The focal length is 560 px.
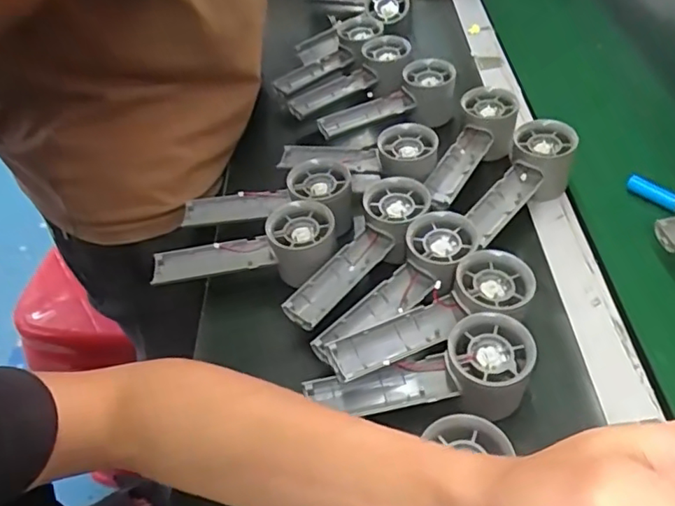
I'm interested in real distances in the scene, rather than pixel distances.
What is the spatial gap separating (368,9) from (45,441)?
62.3 cm

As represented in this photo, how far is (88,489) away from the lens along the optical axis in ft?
3.565

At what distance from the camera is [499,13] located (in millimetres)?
921

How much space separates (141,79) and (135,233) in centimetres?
14.4

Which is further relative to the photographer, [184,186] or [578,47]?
[578,47]

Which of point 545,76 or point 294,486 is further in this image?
point 545,76

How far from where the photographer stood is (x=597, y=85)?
1.108m

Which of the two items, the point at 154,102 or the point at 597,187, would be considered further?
the point at 597,187

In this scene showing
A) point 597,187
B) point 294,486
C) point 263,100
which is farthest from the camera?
point 597,187

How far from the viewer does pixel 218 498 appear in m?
0.307

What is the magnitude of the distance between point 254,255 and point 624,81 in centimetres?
97.1

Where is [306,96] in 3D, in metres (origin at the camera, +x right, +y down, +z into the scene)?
(-0.035, -0.177, 0.628)

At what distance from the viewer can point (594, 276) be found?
463 millimetres

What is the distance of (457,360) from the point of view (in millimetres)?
370

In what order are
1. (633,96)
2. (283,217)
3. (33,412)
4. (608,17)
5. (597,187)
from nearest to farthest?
1. (33,412)
2. (283,217)
3. (608,17)
4. (633,96)
5. (597,187)

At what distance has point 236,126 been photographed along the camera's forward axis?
0.572 m

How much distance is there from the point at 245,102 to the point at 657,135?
996mm

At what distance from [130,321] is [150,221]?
13.2cm

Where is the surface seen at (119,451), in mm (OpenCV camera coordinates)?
(-115, 105, 299)

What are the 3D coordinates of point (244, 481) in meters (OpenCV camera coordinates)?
(-0.046, 0.114, 0.280)

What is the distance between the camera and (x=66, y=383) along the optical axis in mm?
310

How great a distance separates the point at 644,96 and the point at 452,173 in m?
0.823

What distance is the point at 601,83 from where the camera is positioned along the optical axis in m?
1.105
